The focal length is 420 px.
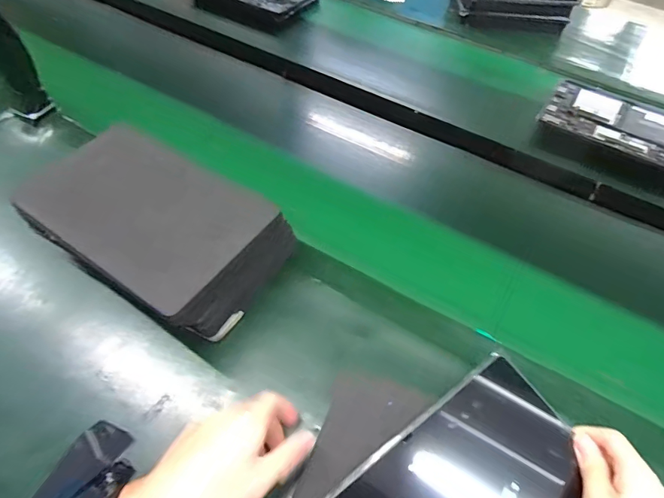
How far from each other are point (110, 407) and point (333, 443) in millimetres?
228

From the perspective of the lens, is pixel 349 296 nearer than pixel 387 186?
Yes

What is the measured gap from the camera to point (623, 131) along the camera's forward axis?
65.3 cm

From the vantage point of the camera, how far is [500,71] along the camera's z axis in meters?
0.770

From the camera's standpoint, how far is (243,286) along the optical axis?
1.499ft

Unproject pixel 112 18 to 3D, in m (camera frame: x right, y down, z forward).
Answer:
(-0.318, -0.337, 0.647)

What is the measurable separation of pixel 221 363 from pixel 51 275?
247mm

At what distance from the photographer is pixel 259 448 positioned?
336 millimetres

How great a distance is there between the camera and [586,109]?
0.692 m

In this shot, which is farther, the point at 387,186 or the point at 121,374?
the point at 387,186

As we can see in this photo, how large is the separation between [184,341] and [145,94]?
1.530 feet

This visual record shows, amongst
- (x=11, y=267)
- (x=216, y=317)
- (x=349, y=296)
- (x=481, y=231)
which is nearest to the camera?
(x=216, y=317)

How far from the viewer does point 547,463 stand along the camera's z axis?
0.358 meters

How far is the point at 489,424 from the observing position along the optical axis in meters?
0.371

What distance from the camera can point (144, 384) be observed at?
45.0 cm

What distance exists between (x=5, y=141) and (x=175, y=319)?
46.1 cm

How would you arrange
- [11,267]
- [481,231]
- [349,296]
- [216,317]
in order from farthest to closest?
[481,231] → [11,267] → [349,296] → [216,317]

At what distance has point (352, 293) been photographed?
0.488 m

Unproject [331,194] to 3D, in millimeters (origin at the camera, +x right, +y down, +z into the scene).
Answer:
(1, -93, 720)

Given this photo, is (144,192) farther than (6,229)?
No

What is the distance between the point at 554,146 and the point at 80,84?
0.748 metres

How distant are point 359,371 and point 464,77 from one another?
597 millimetres

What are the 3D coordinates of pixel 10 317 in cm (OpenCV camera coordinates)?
(-36.1, 7.8, 51.1)
